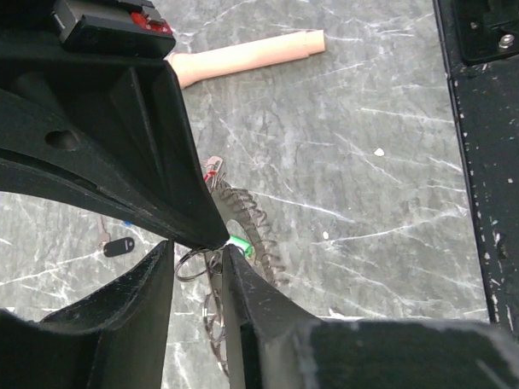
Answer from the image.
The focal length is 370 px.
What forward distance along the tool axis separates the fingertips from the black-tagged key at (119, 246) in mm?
196 millimetres

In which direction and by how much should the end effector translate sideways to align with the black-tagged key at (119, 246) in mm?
Left 126 millimetres

